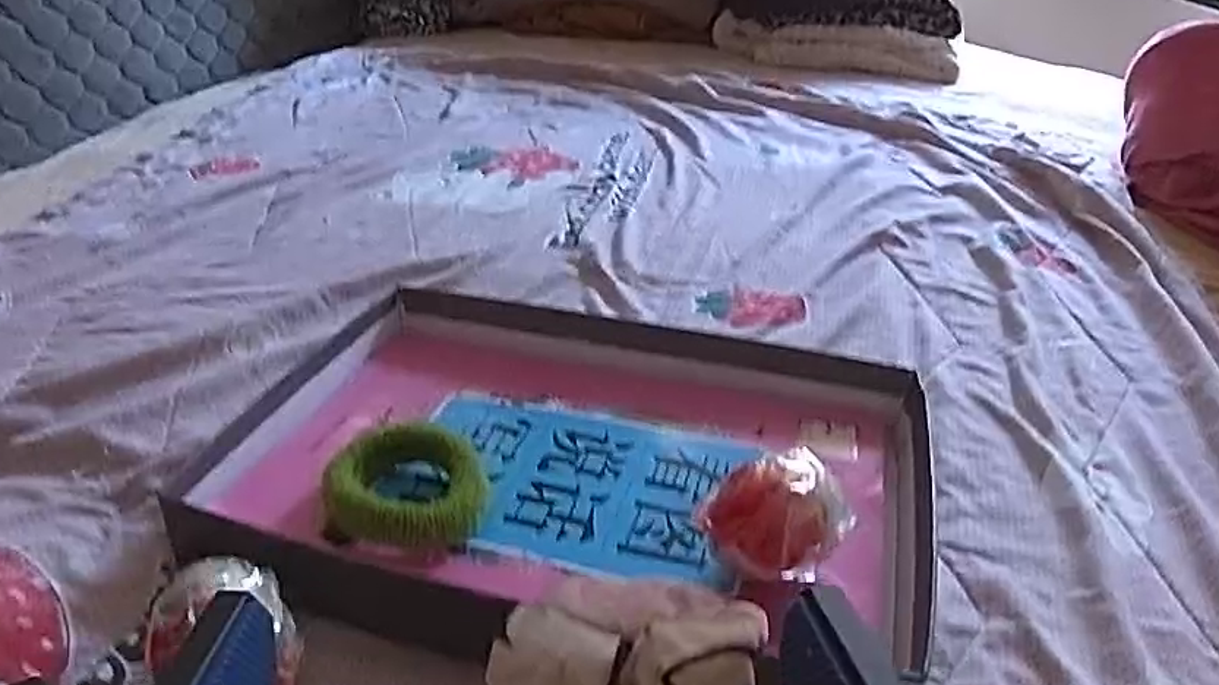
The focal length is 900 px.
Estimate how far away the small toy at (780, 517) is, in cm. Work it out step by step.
True size ~ 4.6 cm
Endpoints: (734, 471), (822, 559)
Size in the image = sqrt((822 - 734)**2 + (559 - 471)**2) = 124 px
Depth = focal length * true size / size in the image = 900 * 4.6 / 124 = 33.4 cm
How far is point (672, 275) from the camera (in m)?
0.605
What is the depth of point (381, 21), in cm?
142.0
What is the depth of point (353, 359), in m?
0.490
